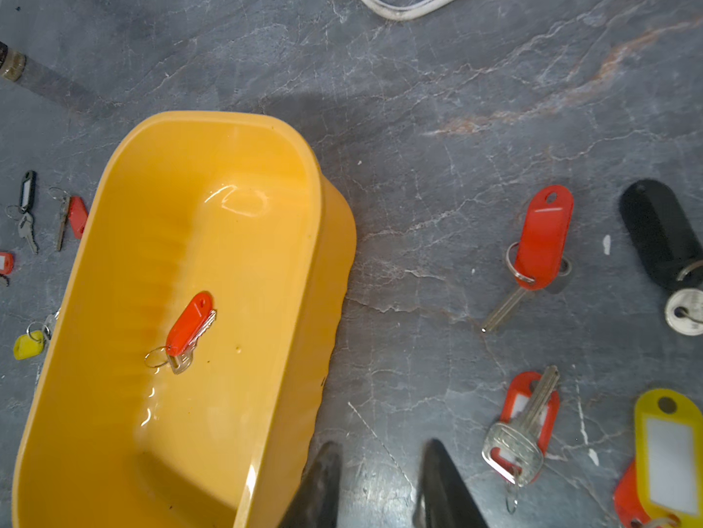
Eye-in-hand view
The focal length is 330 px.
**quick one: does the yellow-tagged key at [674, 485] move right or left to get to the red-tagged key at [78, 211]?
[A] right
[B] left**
B

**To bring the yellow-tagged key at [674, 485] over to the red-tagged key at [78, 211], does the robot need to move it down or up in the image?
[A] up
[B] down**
A

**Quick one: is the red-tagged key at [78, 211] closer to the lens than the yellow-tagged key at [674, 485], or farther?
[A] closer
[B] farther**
B

